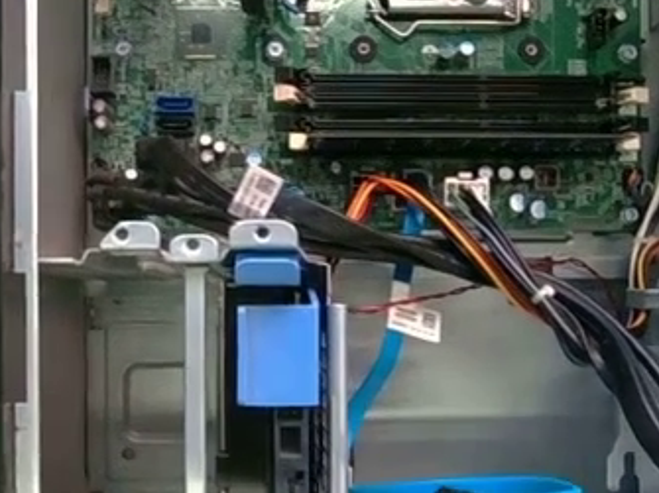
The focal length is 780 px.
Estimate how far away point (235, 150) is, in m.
0.340
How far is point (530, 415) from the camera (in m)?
0.363
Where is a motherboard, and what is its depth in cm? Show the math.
Location: (335, 2)
Edges: (93, 30), (644, 30)
Size in pixels = 644 - 93 = 551 px
Actual size ≈ 24.4 cm
Depth = focal length · actual size / size in pixels = 780 · 24.4 / 551 = 34.5 cm
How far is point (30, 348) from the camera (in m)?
0.190
